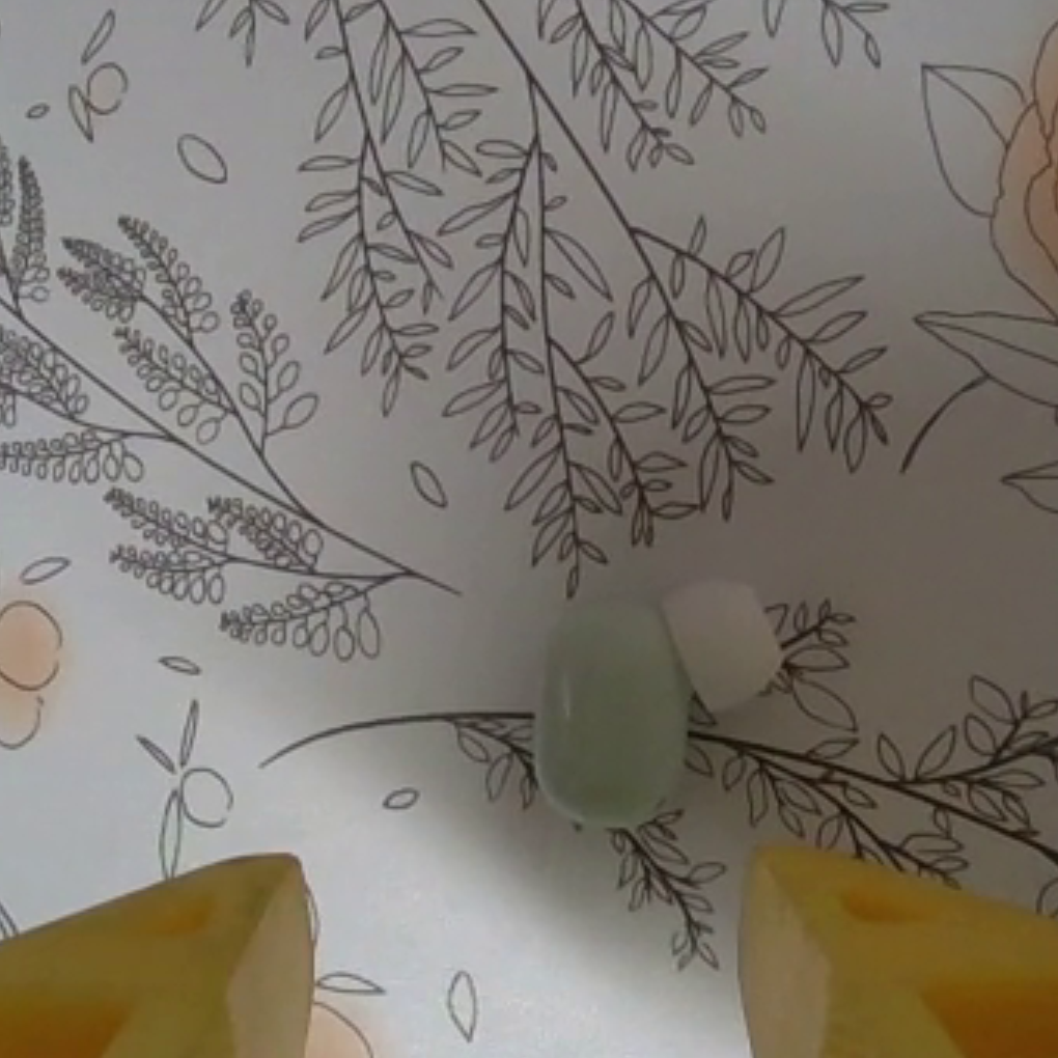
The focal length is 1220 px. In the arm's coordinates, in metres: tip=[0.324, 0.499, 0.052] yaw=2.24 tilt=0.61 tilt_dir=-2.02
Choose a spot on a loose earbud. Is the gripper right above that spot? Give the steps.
Loose earbud: pixel (611, 717)
Going straight down, the gripper lands at: (612, 823)
Gap right in the picture ≈ 0.000 m
Gap up in the picture ≈ 0.011 m
Picture right, in the arm's axes = (cos(yaw), sin(yaw)) = (cos(2.24), sin(2.24)) = (-0.620, 0.784)
Picture up, in the arm's axes = (-sin(yaw), cos(yaw)) = (-0.784, -0.620)
Move = gap right * picture right + gap up * picture up = 0.000 * (-0.620, 0.784) + 0.011 * (-0.784, -0.620) = (-0.009, -0.007) m
Target = tip + move = (0.324, 0.499) + (-0.009, -0.007) = (0.315, 0.492) m
Length of the move = sqrt((-0.009)^2 + (-0.007)^2) = 0.011 m
Lined up (within 0.02 m)? 0.011 < 0.02, so yes
